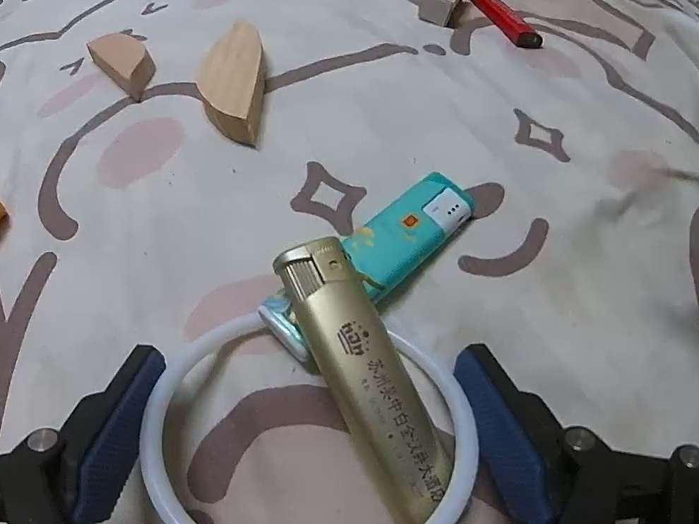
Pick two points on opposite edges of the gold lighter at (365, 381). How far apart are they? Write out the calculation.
True span ≈ 1.8 cm
Edges: (334, 397), (402, 364)
Apparent span = √((402 - 334)² + (397 - 364)²) = 76 px
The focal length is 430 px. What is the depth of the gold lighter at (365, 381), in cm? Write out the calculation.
Distance from the camera = focal length · true span / apparent span = 430 · 1.8 / 76 = 10.2 cm
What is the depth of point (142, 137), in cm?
19.3
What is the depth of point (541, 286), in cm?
12.5
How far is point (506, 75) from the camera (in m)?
0.197
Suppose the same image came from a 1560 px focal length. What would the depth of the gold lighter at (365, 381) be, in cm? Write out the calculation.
Distance from the camera = focal length · true span / apparent span = 1560 · 1.8 / 76 = 36.9 cm
